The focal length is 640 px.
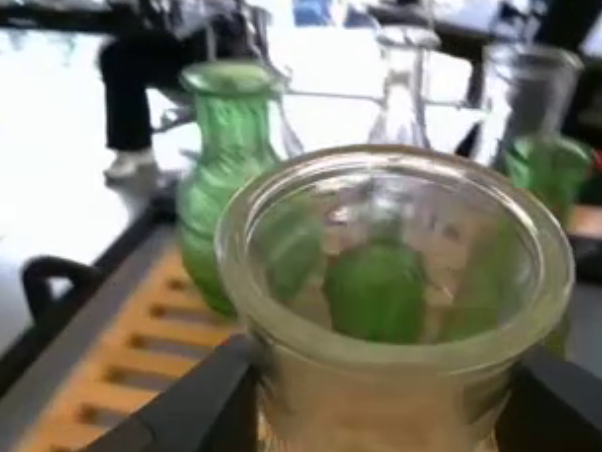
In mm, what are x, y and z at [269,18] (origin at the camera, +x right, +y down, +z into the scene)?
(-130, -870, 2723)

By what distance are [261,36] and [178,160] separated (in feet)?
2.18

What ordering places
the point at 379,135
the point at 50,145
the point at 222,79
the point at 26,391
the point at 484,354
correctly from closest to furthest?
the point at 484,354
the point at 222,79
the point at 379,135
the point at 26,391
the point at 50,145

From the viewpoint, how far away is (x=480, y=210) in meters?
0.09

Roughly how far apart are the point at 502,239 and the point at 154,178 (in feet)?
8.93

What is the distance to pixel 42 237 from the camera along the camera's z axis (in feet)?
7.69

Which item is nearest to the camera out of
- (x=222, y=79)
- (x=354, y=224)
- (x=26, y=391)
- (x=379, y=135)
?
(x=354, y=224)

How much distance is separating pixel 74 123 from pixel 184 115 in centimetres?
68.8

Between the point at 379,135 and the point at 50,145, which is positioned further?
the point at 50,145

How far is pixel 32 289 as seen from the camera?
65.9cm

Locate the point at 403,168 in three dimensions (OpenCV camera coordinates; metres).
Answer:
(0.016, -0.009, 0.097)

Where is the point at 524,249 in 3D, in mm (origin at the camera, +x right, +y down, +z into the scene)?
(32, 3, 90)

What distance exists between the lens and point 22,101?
3.46 meters

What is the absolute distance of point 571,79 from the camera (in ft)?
1.04

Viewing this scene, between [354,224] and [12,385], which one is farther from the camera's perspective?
[12,385]

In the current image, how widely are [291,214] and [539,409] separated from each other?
43 millimetres

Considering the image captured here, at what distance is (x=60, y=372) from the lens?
56.1 centimetres

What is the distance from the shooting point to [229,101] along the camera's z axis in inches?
12.15

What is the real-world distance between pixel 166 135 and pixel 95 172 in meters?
0.39

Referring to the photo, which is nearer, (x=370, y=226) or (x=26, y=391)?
(x=370, y=226)

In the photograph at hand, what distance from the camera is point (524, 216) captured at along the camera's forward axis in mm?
91

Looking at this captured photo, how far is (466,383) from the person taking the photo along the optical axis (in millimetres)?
77

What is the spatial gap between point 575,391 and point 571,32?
0.53m
